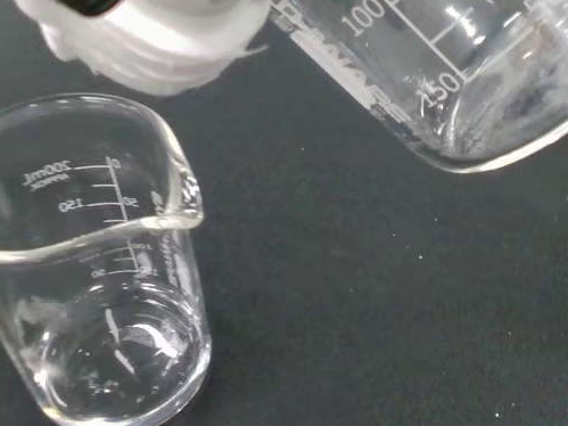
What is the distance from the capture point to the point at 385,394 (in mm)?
245

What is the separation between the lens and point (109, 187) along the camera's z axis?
237mm

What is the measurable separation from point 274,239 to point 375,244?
43mm

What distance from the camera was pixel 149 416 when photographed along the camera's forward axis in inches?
9.18

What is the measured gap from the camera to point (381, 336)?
0.263m

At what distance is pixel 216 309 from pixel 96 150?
0.084 m

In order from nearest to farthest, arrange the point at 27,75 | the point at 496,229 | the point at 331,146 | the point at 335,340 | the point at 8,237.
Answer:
the point at 8,237 → the point at 335,340 → the point at 496,229 → the point at 331,146 → the point at 27,75

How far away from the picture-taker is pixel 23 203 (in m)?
0.229

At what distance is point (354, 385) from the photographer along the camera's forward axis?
0.813ft

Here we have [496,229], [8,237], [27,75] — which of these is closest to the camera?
[8,237]

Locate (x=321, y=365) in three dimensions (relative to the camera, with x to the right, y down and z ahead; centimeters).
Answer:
(1.4, 5.6, 25.5)

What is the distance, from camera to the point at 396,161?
337 millimetres

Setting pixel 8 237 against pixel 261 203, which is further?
pixel 261 203

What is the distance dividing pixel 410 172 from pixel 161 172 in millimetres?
153

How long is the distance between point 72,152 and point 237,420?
106 millimetres

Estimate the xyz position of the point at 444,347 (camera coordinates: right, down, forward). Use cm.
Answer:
(6.0, 5.0, 25.8)

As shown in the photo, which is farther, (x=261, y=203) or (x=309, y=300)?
(x=261, y=203)

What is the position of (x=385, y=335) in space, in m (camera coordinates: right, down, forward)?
(0.038, 0.046, 0.263)

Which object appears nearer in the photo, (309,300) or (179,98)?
(309,300)

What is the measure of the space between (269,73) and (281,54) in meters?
0.022

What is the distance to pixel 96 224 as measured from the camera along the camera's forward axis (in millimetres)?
247

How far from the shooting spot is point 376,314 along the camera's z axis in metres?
0.270

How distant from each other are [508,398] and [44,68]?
309mm
